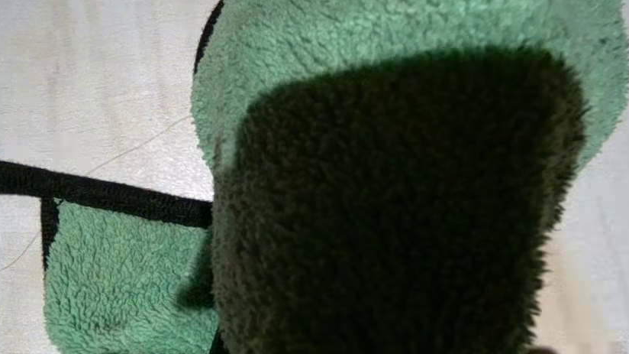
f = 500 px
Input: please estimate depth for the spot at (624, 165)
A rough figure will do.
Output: approx. 5 inches
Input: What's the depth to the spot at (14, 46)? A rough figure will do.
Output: approx. 5 inches
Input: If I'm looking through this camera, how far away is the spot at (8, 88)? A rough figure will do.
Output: approx. 5 inches
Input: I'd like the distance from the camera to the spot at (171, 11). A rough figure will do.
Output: approx. 5 inches
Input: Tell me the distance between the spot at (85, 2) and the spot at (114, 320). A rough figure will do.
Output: approx. 3 inches
